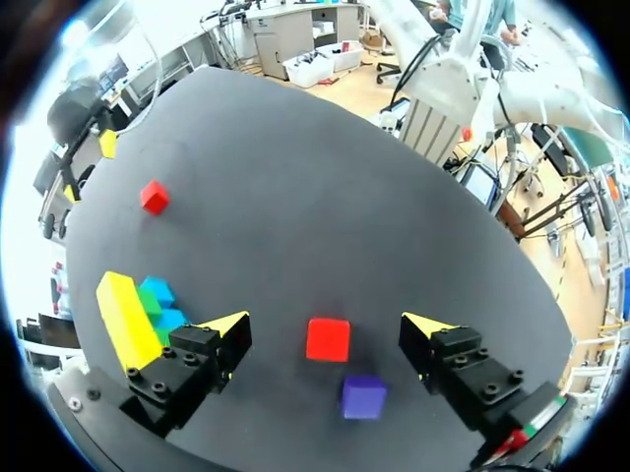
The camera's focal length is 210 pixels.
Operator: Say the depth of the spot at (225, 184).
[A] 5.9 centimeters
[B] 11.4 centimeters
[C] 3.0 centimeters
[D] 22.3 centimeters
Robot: D
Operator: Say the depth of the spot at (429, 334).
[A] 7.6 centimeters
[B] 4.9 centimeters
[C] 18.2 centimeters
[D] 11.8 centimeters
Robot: A
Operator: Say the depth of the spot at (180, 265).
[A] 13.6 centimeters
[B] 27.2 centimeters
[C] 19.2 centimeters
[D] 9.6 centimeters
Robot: C
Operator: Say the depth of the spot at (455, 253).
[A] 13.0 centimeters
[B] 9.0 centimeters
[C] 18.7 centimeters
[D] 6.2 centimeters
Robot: C
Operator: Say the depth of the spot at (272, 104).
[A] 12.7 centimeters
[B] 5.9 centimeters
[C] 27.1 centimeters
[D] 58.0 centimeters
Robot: C
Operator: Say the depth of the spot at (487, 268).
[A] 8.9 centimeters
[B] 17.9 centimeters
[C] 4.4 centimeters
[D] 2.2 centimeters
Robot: B
